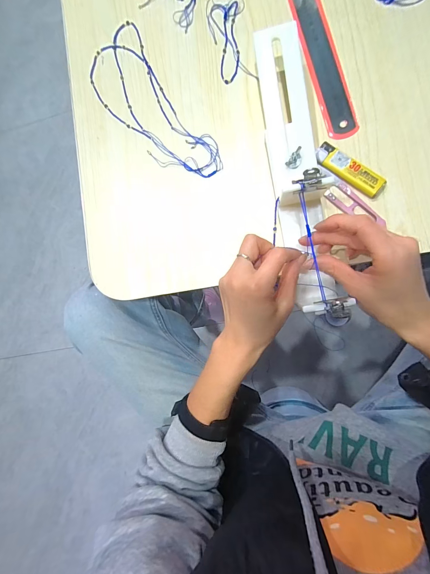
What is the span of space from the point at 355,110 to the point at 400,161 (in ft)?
0.252

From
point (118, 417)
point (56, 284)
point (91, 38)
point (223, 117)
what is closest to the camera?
point (223, 117)

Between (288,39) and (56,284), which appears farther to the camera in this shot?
(56,284)

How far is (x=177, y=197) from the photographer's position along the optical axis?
0.354 meters

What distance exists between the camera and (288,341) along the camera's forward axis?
0.800m

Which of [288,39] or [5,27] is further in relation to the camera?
[5,27]

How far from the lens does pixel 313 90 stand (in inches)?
12.94

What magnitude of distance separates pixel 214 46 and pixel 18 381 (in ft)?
3.529

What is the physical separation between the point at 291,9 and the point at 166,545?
1.902 feet

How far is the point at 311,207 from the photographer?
1.009ft

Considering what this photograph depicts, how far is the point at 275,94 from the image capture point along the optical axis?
306mm

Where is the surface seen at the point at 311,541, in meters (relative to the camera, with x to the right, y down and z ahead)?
(0.069, 0.182, 0.200)

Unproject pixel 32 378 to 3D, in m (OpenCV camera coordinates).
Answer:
(-0.603, 0.303, 0.924)

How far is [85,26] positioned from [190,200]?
294 mm

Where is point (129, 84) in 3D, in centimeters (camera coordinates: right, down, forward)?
(-11.4, -26.9, 37.2)

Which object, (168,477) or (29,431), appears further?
(29,431)

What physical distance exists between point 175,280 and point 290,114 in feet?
0.742

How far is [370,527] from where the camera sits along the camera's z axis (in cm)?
23.2

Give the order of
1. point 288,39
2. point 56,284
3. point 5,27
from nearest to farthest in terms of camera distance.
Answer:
point 288,39
point 56,284
point 5,27

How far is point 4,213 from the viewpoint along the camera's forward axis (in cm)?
97.1

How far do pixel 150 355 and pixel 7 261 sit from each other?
2.816 ft

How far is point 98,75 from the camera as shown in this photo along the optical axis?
37.9 cm

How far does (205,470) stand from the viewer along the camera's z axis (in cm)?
31.4
